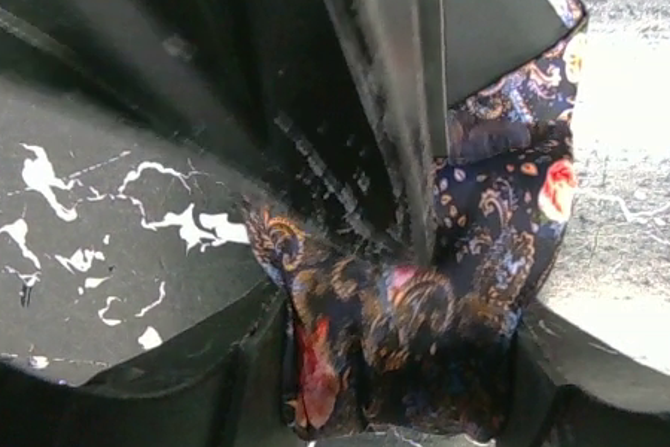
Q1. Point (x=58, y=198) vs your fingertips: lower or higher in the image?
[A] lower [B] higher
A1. B

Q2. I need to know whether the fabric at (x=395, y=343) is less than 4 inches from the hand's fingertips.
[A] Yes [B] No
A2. A

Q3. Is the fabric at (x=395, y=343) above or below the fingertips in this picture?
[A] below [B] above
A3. A

